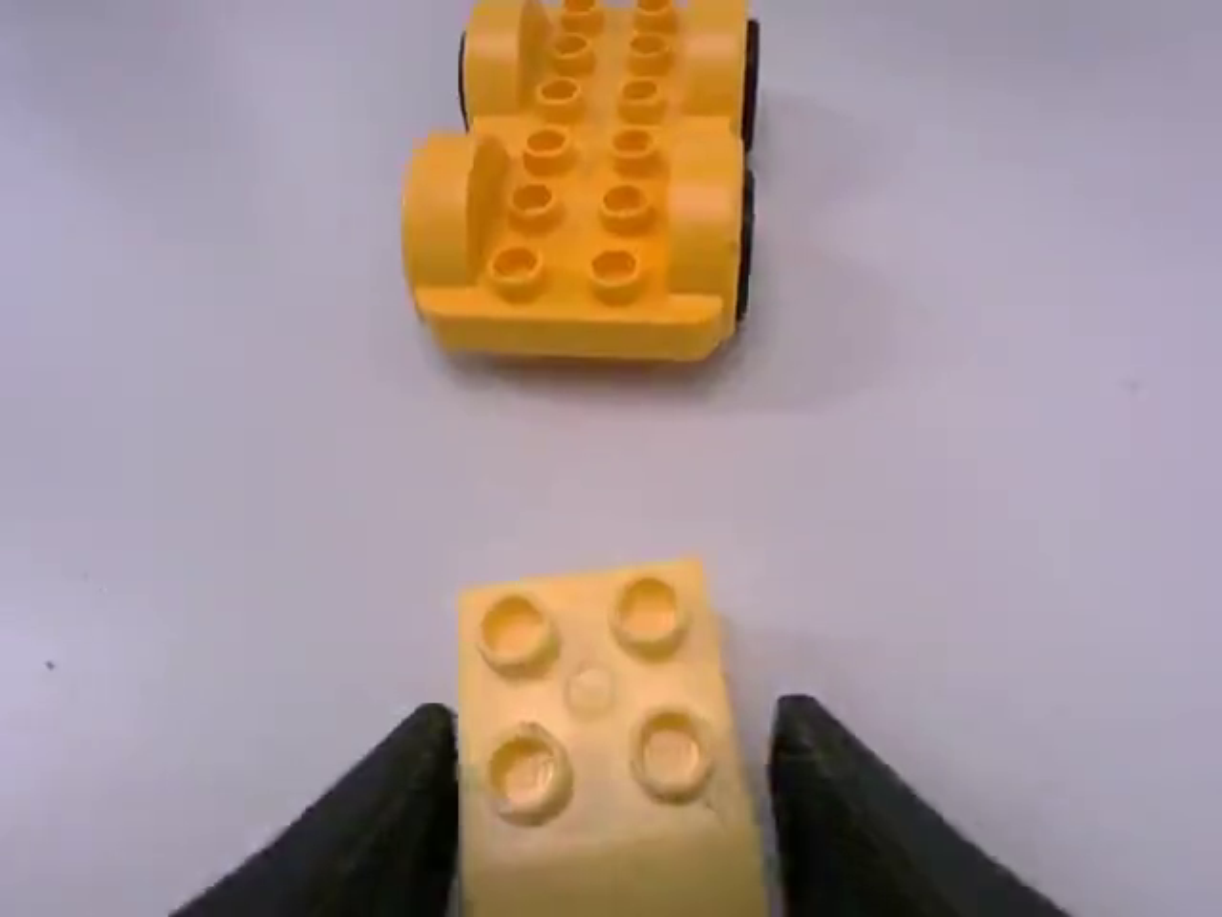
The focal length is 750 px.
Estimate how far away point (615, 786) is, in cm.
8.2
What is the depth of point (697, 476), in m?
0.126
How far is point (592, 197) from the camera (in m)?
0.134
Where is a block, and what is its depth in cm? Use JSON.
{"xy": [608, 841], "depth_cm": 7.9}
